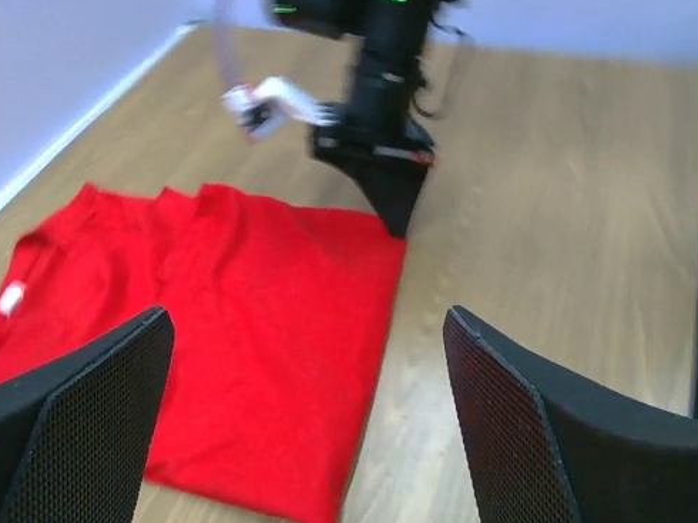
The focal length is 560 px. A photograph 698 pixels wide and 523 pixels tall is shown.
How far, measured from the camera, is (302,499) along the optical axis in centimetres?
37.4

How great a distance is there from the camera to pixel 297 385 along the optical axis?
1.416 feet

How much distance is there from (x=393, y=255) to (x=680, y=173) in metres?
0.275

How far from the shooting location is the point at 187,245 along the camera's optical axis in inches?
21.44

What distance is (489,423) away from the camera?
11.3 centimetres

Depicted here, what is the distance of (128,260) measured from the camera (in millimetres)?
543

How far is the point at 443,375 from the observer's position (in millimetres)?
423

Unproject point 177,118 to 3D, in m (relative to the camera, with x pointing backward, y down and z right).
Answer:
(-0.692, -0.180, -0.217)

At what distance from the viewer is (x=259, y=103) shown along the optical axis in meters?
0.429

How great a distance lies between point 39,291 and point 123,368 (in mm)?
490

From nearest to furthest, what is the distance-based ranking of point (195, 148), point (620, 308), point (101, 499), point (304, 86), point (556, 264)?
point (101, 499) → point (620, 308) → point (556, 264) → point (195, 148) → point (304, 86)

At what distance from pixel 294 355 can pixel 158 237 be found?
20.9 cm

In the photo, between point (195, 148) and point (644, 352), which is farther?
point (195, 148)

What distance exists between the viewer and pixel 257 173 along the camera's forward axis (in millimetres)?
602

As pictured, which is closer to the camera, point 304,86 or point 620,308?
point 620,308

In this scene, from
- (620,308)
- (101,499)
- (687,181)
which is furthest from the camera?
(687,181)

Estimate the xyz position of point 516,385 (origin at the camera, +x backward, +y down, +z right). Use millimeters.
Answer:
(-97, 21, 29)

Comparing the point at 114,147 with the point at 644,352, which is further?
the point at 114,147

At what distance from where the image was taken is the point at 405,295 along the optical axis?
47.3 cm

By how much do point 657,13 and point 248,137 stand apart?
0.483 metres

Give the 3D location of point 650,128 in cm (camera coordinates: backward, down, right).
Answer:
(-55.8, -13.2, 29.9)

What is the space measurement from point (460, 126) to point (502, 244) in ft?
0.563

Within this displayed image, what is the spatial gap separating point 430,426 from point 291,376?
0.371 ft
